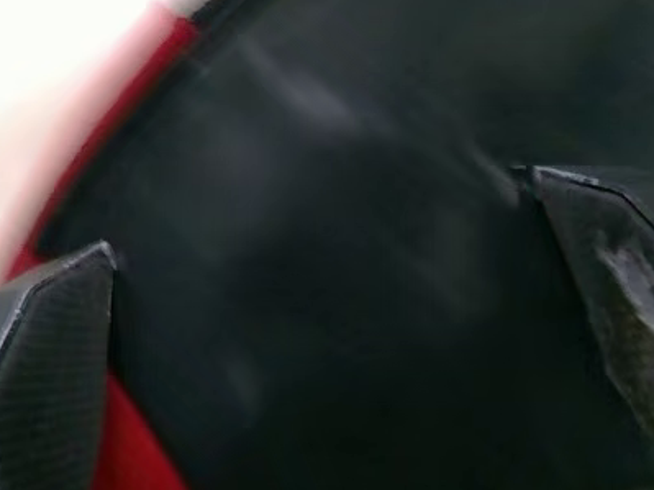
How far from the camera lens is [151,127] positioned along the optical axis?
105 mm

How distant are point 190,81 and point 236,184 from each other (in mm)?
20

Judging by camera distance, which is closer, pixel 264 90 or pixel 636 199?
pixel 636 199

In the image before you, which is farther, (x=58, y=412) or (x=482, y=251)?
(x=482, y=251)

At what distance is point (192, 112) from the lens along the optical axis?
4.16 inches

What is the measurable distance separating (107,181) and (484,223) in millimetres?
61

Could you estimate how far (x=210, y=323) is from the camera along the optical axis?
0.326ft

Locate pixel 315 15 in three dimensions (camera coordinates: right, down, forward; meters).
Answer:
(-0.002, -0.040, 0.111)

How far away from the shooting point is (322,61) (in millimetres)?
110

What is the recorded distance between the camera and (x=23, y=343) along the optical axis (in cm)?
7.2

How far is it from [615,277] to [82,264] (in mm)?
71

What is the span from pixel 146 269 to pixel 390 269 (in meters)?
0.04

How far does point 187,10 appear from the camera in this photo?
130mm

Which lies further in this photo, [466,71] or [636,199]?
[466,71]

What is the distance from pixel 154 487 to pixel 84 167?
51 mm

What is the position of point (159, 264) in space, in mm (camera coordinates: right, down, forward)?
(-26, 3, 101)

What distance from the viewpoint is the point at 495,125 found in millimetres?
110

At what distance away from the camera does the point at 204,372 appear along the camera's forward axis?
9.8cm

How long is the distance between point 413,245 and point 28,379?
2.36 inches

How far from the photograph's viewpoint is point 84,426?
0.266 feet

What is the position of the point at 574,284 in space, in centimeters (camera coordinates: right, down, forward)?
(3.6, 0.6, 10.0)
